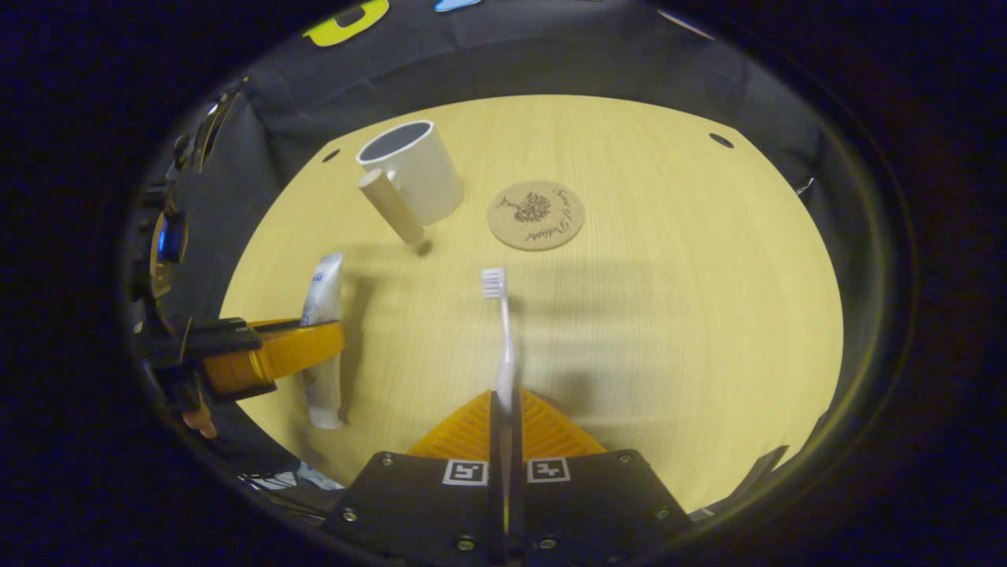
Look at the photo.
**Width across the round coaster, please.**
Somewhere near 80 mm.

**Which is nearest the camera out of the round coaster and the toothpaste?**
The toothpaste is the nearer one.

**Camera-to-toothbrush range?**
Its depth is about 141 mm.

